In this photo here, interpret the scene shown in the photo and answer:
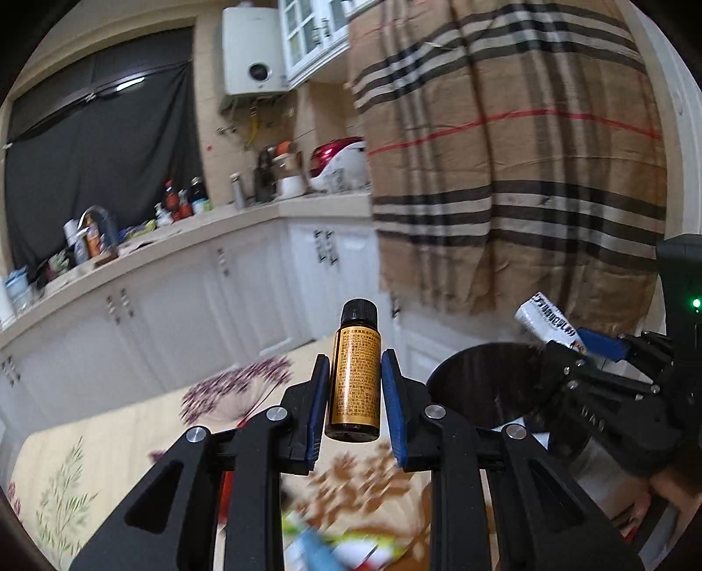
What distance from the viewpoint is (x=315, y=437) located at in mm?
75

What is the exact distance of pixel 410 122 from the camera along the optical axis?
428 millimetres

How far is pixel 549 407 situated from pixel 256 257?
110.3cm

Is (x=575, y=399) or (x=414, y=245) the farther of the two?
(x=414, y=245)

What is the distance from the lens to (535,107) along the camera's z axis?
0.801ft

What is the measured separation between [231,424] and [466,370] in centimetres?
37.0

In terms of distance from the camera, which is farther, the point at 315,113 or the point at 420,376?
the point at 315,113

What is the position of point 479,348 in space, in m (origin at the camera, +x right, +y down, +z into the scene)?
(0.216, 0.092, 0.427)

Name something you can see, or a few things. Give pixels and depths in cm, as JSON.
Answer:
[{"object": "bin", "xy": [478, 387], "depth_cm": 41.6}, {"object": "small amber bottle", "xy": [353, 378], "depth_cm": 11.1}, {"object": "checked cloth", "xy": [518, 176], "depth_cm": 32.1}]

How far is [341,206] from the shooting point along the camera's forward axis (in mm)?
741

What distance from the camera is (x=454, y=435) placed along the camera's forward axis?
0.218 feet

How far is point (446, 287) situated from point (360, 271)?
0.361m

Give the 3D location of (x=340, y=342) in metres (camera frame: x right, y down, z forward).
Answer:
(-0.007, 0.022, 0.126)

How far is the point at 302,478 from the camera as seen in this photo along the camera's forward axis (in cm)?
19.5

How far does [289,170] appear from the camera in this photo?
3.968 feet

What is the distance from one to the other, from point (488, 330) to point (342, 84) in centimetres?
150.9

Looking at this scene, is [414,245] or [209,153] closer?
[414,245]

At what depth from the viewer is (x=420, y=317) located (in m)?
0.700
